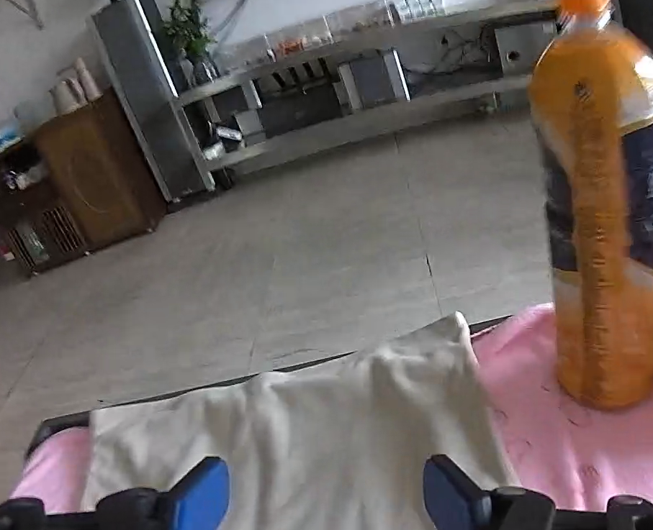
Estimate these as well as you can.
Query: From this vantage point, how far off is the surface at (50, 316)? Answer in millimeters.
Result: approx. 1824 mm
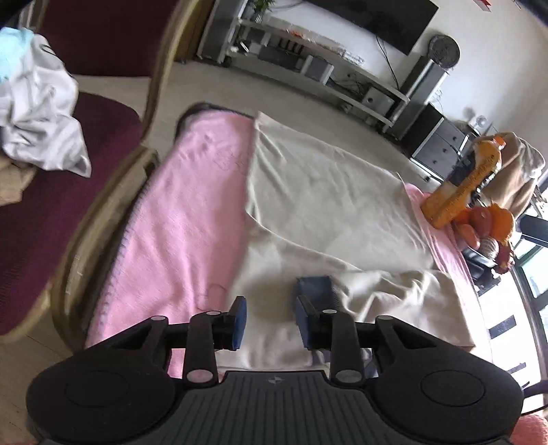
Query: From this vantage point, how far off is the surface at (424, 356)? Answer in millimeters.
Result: approx. 62 mm
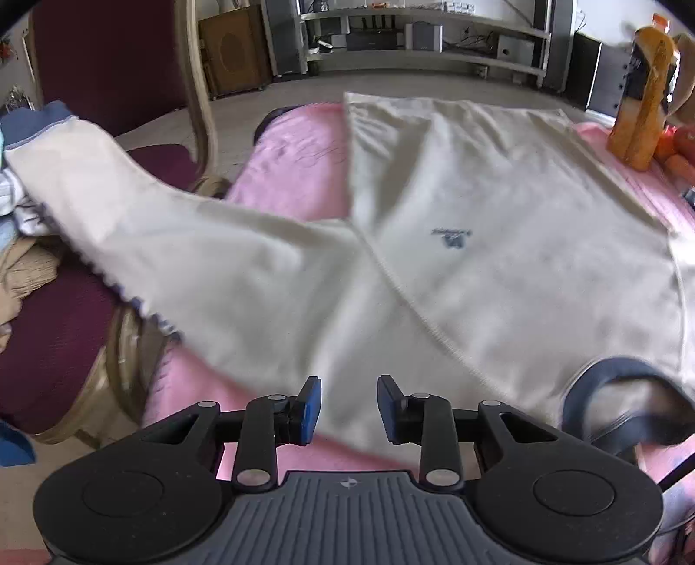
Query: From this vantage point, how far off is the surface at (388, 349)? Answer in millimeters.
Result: approx. 186 mm
